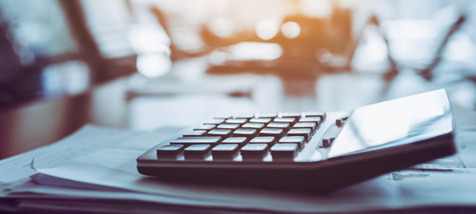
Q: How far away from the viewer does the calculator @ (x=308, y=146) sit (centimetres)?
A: roughly 24.1 centimetres
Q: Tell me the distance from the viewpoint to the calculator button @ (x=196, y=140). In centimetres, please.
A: roughly 25.7 centimetres
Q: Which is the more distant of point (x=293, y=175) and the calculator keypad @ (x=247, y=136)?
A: the calculator keypad @ (x=247, y=136)
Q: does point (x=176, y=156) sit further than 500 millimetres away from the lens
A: no
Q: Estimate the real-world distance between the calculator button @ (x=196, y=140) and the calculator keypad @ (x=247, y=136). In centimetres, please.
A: roughly 2.6 centimetres
